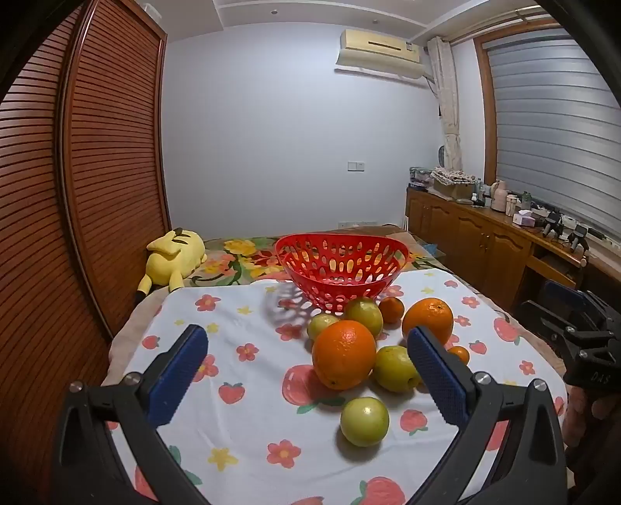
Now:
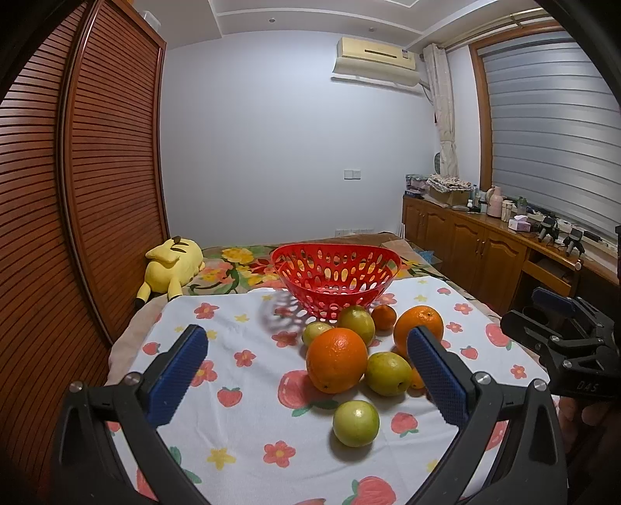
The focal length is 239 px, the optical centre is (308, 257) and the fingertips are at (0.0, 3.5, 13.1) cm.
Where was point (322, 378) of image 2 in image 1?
[329, 373]
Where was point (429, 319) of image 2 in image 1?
[440, 312]
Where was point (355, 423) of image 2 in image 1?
[364, 421]
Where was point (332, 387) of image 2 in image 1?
[339, 383]
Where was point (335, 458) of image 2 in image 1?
[342, 458]
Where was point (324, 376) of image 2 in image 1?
[331, 372]
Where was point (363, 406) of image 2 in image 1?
[372, 403]
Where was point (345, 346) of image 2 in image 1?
[354, 340]
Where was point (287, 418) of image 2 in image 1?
[292, 416]
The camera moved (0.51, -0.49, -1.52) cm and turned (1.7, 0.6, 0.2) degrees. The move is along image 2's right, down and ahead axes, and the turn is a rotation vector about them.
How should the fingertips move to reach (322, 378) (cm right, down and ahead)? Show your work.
In image 1: (329, 373)
Lens distortion: small
Without the rotation = (329, 373) rotated by (-1.7, -0.6, -0.2) degrees = (327, 382)
Shift in x = 327 − 322 = 5 px, too small to triangulate
Depth by eye ≈ 24.9 cm
Right of the camera ≈ 1.6 cm
Down from the camera ≈ 13.8 cm
Offset = (right, down, depth) − fingertips = (1.6, 13.8, 24.9) − (0.0, 3.5, 13.1) = (1.6, 10.3, 11.8) cm
Between the fingers? no
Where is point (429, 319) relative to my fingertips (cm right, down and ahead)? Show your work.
In image 1: (440, 312)
Lens distortion: too large to triangulate
Depth by eye ≈ 29.2 cm
Right of the camera ≈ 16.7 cm
Down from the camera ≈ 8.5 cm
Offset = (right, down, depth) − fingertips = (16.7, 8.5, 29.2) − (0.0, 3.5, 13.1) = (16.7, 5.0, 16.1) cm
Between the fingers? no
